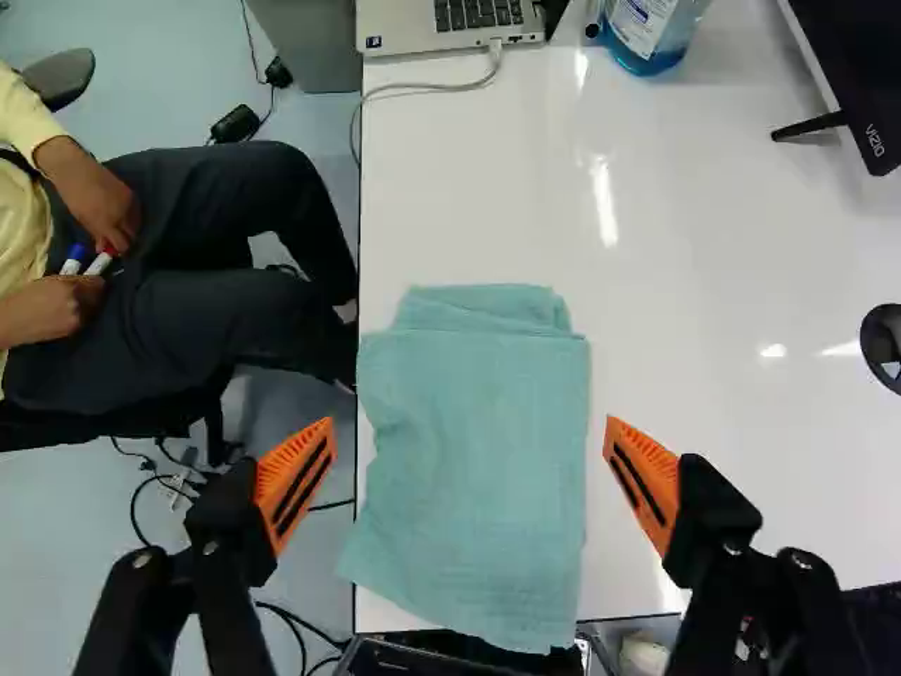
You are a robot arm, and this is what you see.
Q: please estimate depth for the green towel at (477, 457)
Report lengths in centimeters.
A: 27.0 centimeters
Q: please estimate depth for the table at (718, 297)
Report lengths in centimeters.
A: 31.2 centimeters
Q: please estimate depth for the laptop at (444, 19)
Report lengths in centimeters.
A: 39.4 centimeters
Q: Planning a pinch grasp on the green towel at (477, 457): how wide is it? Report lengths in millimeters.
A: 168 millimeters
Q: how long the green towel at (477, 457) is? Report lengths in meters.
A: 0.274 meters
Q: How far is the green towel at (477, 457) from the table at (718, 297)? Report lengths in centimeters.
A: 26.7 centimeters
